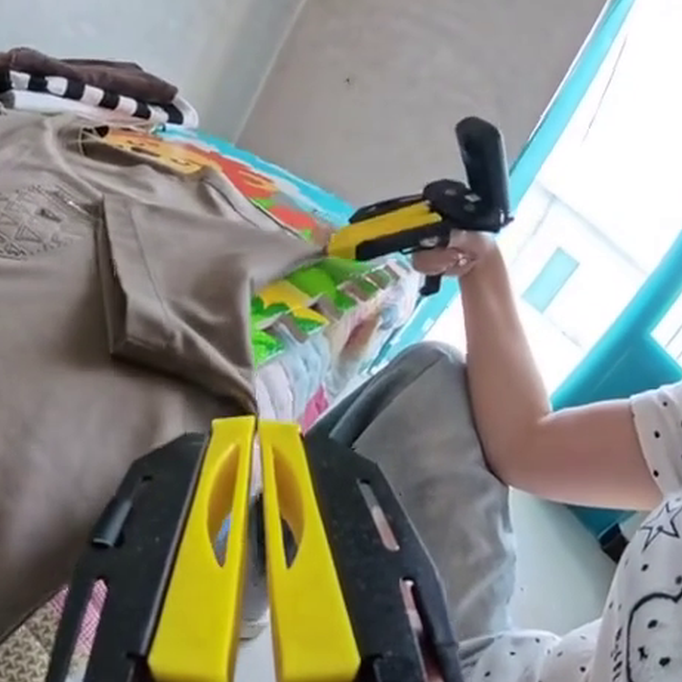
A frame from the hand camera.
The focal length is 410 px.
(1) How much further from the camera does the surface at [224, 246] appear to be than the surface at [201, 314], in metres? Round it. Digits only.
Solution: 0.10
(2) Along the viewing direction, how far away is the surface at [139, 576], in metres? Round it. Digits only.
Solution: 0.06
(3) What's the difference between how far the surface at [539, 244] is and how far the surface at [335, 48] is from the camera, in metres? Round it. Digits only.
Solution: 0.36
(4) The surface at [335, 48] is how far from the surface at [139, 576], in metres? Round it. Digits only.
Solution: 2.14
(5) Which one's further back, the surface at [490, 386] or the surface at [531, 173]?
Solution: surface at [531, 173]
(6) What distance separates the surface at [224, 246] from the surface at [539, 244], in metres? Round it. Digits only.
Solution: 2.07
